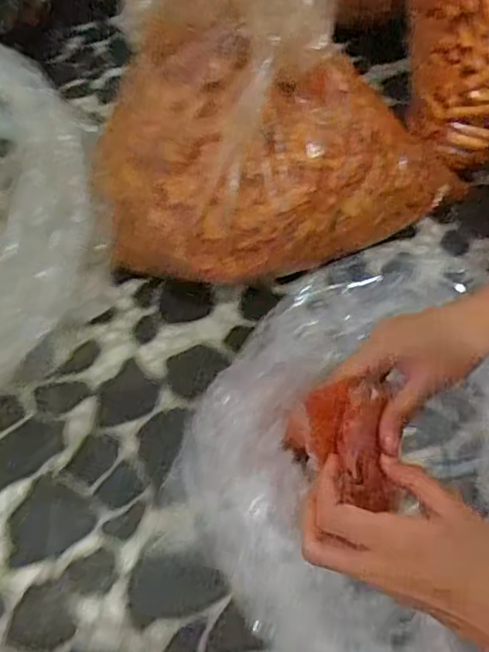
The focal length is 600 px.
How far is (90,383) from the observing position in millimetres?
711

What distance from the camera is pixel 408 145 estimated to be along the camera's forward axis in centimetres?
68.9

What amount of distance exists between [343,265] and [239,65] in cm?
24.8

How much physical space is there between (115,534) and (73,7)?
1015 millimetres

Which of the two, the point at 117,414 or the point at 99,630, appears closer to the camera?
the point at 99,630

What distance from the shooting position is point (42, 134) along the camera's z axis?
58.6cm

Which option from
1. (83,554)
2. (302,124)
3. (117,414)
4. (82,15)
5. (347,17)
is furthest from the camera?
(82,15)

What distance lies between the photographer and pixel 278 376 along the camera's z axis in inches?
21.93

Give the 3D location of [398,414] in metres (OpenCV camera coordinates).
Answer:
(0.095, 0.054, 0.370)

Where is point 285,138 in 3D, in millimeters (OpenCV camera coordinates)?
(39, -180, 560)

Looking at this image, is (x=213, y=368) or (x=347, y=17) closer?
(x=213, y=368)

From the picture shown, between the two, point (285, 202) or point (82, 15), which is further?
point (82, 15)

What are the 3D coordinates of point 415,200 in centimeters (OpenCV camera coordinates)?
(20.6, -15.1, 70.2)

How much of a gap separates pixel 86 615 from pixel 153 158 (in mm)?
432

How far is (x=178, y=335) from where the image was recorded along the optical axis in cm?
73.2

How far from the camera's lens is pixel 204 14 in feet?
1.845

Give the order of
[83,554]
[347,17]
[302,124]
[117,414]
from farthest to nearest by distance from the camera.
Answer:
1. [347,17]
2. [117,414]
3. [83,554]
4. [302,124]

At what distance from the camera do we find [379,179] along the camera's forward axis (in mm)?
631

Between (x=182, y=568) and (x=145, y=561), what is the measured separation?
0.038 m

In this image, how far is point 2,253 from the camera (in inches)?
23.07

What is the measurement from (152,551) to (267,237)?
316 millimetres

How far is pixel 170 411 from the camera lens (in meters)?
0.683

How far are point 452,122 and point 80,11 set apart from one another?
0.830 m
